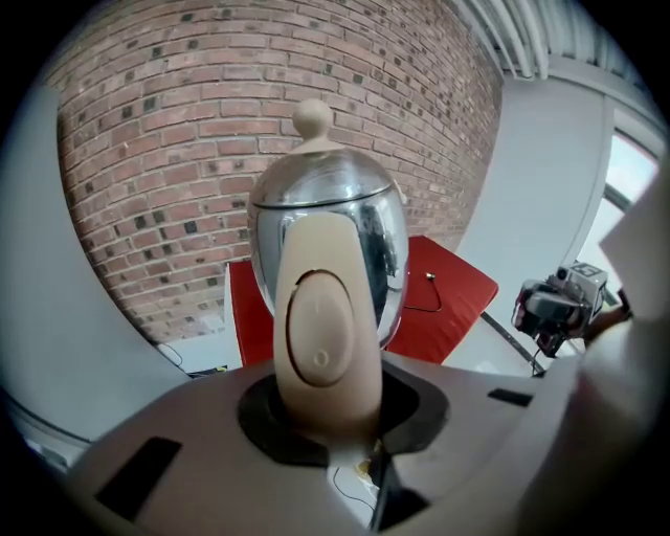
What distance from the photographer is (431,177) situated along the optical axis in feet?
2.62

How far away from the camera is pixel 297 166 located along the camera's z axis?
0.09 m

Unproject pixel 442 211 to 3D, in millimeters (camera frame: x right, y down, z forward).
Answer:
(815, -434, 1052)

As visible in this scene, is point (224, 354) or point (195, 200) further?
point (224, 354)

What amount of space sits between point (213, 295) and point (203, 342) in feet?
1.13

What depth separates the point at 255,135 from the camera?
361mm

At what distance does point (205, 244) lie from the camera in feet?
1.52

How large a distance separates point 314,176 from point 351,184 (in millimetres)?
22

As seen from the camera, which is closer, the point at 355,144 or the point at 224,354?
the point at 355,144

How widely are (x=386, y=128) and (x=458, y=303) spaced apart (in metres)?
0.77

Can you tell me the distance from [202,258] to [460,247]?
2.29 metres

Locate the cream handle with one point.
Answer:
(322, 336)

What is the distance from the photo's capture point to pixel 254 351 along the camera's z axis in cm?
30.9

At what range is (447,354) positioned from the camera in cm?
34.3

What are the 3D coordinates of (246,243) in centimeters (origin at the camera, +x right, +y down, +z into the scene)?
(-33.9, -9.3, 54.4)

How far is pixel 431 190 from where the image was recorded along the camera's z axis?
2.820 ft

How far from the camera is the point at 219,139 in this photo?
12.48 inches

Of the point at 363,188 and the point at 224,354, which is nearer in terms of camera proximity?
the point at 363,188
